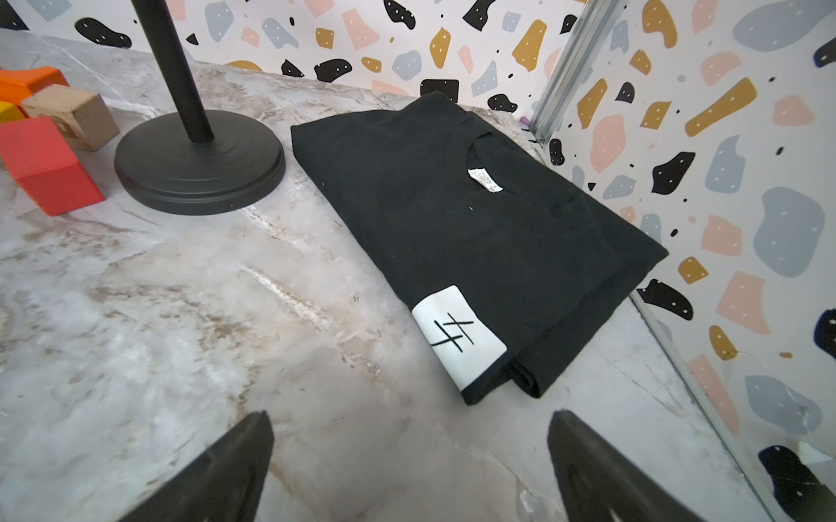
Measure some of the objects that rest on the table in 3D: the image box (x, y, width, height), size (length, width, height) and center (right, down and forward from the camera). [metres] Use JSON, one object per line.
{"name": "folded black t-shirt", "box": [291, 93, 376, 311], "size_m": [0.263, 0.217, 0.026], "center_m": [0.042, -0.046, 0.257]}

